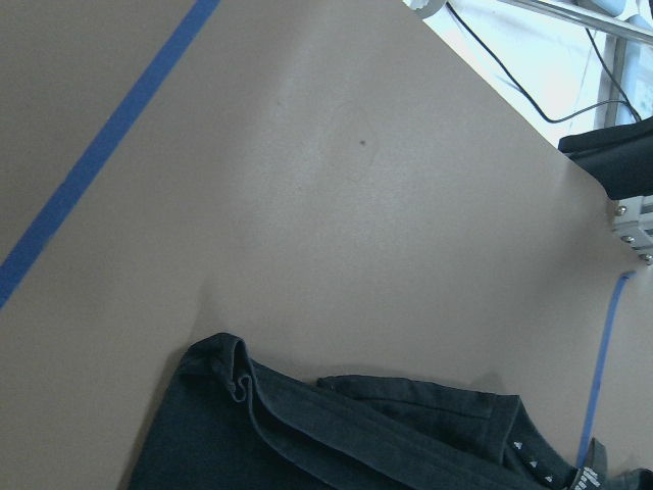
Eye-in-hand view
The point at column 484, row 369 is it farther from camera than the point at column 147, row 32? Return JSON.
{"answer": true}
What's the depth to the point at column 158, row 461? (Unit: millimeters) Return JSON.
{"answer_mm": 221}
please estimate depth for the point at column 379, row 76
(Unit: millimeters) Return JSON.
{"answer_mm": 321}
